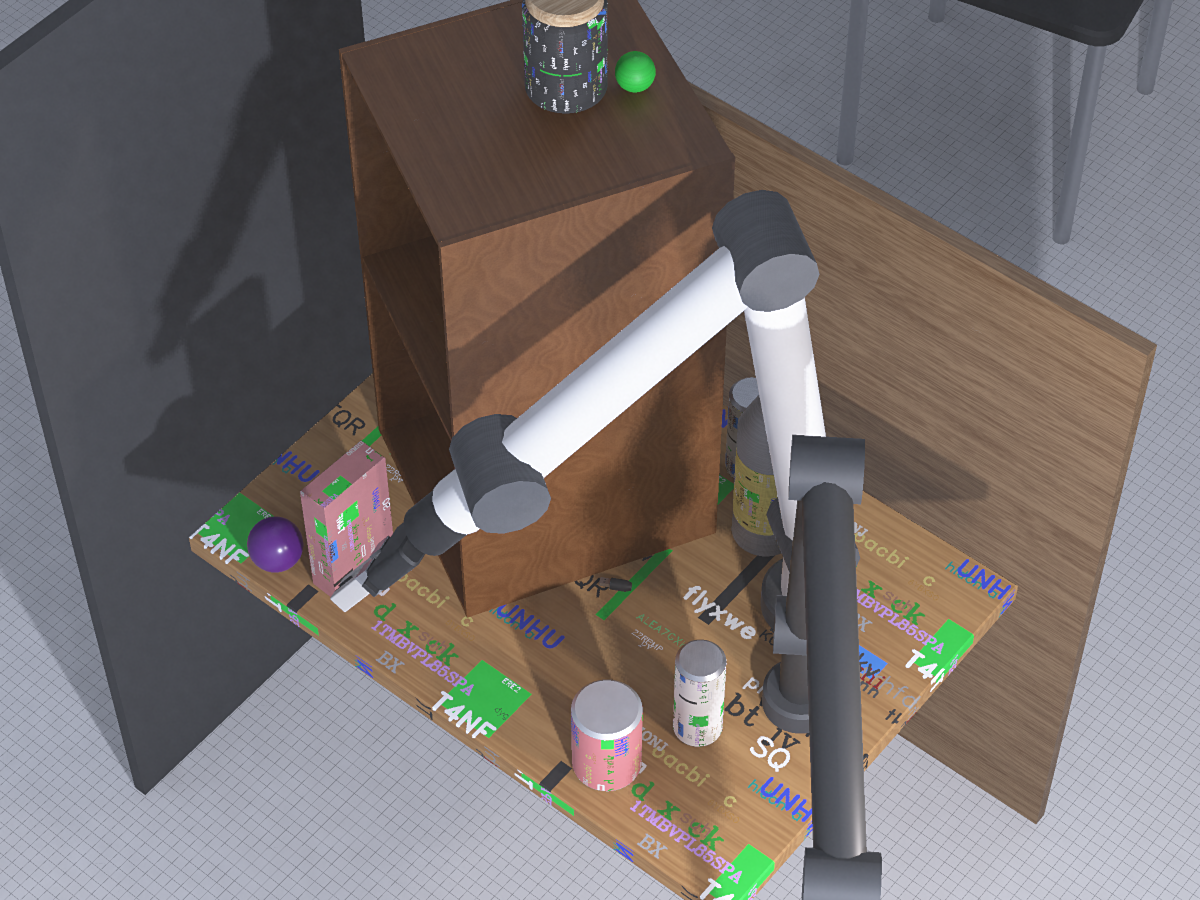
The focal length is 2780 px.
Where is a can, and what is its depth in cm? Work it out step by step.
Pixel: (606, 735)
Edges: (571, 735), (641, 735)
Size in the image = 641 - 571 = 70 px
Actual size ≈ 7.2 cm
Depth = focal length * actual size / size in the image = 2780 * 7.2 / 70 = 285.9 cm
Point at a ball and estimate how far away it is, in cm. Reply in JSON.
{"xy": [635, 71], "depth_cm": 269.1}
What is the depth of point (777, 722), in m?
2.974
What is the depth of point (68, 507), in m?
3.306
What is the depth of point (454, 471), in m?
2.656
